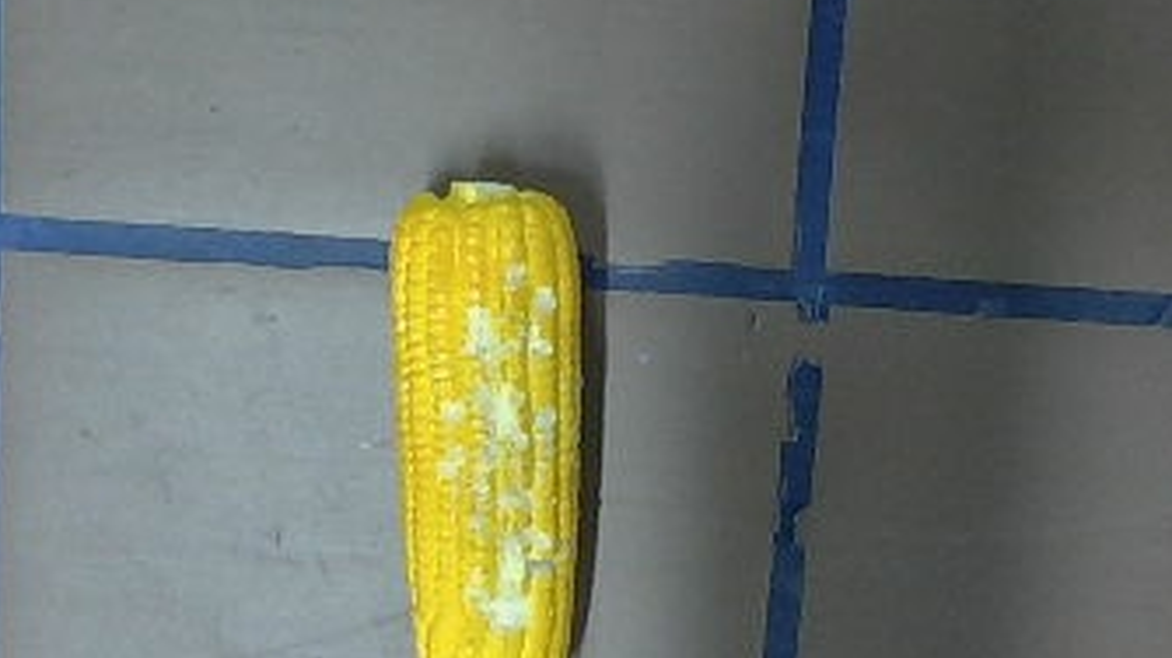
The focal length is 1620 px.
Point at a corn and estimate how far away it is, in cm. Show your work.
Pixel: (481, 257)
Edges: (404, 504), (575, 504)
Span in the image = 575 − 404 = 171 px
True span ≈ 4.6 cm
Depth = focal length × true span ÷ span in the image = 1620 × 4.6 ÷ 171 = 43.6 cm
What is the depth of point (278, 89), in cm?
45.8
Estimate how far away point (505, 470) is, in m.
0.426
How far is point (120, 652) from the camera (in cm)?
48.2
